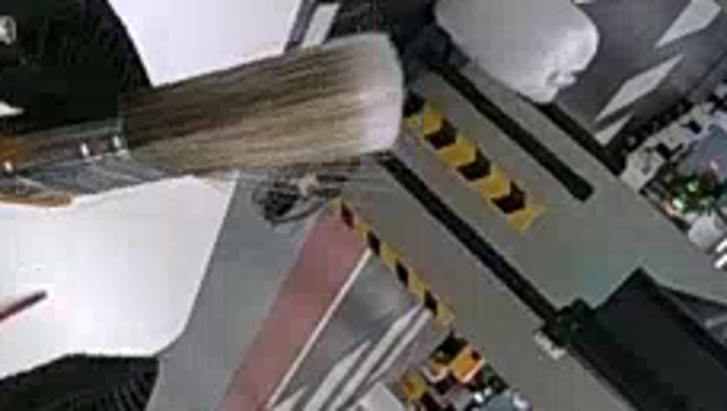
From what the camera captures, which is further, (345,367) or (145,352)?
(345,367)

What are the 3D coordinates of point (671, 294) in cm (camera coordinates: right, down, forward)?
(81.8, 23.8, 179.6)

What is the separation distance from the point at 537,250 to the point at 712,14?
5925 mm

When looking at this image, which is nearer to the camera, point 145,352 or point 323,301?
point 145,352

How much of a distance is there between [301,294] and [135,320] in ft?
10.791

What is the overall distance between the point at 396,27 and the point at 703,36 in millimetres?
6818

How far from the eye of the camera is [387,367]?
28.817ft

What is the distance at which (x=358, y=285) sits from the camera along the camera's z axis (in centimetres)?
488.0

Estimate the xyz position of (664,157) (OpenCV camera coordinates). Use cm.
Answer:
(435.1, -68.6, 986.4)

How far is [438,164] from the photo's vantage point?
280.5 centimetres

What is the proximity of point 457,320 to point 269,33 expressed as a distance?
240.3 centimetres

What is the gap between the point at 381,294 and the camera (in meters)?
5.563

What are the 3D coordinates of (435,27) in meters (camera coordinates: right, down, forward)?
(0.275, -0.675, 2.655)

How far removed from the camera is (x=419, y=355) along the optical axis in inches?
392.09

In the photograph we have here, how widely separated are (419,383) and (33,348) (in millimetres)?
10083

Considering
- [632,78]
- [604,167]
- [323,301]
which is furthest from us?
[632,78]

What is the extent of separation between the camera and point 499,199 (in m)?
2.688

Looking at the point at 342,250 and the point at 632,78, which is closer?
the point at 342,250

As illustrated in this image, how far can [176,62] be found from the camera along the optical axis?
0.579 metres

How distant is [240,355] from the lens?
413.8 cm

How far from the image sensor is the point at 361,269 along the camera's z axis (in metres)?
4.698

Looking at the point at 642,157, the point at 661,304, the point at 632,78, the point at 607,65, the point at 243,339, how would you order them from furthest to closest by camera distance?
the point at 642,157 → the point at 632,78 → the point at 607,65 → the point at 243,339 → the point at 661,304

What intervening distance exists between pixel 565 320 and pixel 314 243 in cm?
204.4
